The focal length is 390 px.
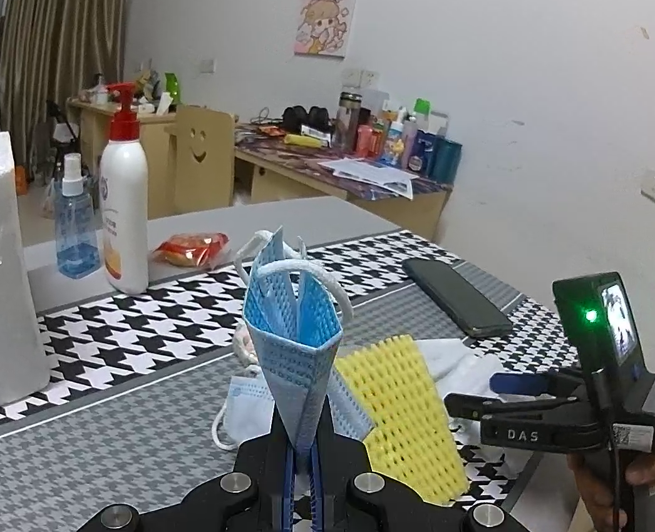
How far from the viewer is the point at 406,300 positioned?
17.43 inches

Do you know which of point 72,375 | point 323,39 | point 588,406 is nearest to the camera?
point 588,406

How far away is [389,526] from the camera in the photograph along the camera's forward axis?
6.0 cm

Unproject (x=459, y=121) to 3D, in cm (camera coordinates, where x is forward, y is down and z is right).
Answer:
(119.5, -49.5, 45.1)

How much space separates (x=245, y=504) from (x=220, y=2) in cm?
249.9

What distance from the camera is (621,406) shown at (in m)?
0.16

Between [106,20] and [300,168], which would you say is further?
[106,20]

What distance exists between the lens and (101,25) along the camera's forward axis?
8.497ft

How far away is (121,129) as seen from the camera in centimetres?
28.4

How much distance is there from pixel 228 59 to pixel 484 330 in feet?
6.82

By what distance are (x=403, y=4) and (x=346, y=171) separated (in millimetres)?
806

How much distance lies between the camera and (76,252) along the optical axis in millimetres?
337

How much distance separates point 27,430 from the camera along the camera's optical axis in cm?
17.8

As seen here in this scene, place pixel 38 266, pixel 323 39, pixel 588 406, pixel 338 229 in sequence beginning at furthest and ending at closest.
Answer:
1. pixel 323 39
2. pixel 338 229
3. pixel 38 266
4. pixel 588 406

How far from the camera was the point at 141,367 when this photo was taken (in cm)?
26.1

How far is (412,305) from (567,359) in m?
0.21

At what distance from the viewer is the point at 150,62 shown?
2.53 meters

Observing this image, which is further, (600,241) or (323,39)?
(323,39)

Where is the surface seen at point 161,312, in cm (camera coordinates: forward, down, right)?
(32.6, 4.0, -15.1)

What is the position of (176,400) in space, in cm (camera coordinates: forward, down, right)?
(24.2, 9.3, -10.5)

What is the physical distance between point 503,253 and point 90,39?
368.4 centimetres

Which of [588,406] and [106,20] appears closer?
[588,406]

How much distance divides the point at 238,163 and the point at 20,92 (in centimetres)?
285.1
